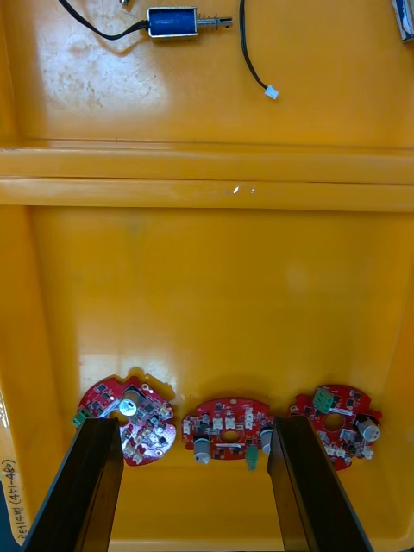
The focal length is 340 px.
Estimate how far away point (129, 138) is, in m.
0.235
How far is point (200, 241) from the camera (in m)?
0.260
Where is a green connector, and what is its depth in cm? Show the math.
Position in the image: (323, 399)
Edge pixels: (319, 410), (326, 389)
Size in the image = sqrt((326 - 319)^2 + (410 - 389)^2) = 22 px
Actual size ≈ 1.9 cm
Depth = focal length * actual size / size in the image = 340 * 1.9 / 22 = 29.4 cm
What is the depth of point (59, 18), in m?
0.212
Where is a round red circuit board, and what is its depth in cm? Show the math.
Position in the image: (148, 434)
Edge pixels: (90, 388), (168, 448)
Size in the image = sqrt((168 - 90)^2 + (448 - 388)^2) = 98 px
Actual size ≈ 9.0 cm
Depth = focal length * actual size / size in the image = 340 * 9.0 / 98 = 31.2 cm
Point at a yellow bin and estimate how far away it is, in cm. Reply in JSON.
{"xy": [170, 216], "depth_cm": 25.3}
